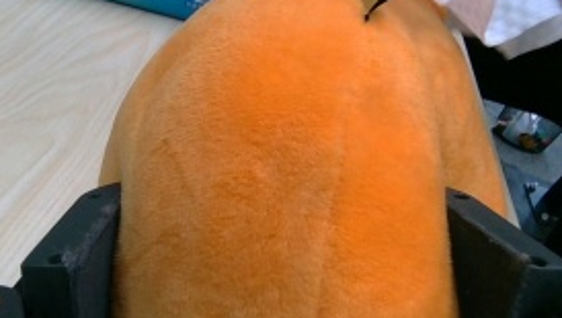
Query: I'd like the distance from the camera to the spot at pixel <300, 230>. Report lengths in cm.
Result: Depth: 6.5 centimeters.
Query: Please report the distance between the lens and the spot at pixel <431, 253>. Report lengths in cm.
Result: Depth: 7.0 centimeters.
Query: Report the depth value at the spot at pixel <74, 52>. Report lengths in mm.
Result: The depth is 258 millimeters.
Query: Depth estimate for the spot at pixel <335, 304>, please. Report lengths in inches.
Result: 2.4 inches or so.
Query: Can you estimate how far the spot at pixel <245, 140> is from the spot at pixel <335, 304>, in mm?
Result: I get 28 millimeters.
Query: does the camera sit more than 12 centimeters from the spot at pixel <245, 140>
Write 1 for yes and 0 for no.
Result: 0
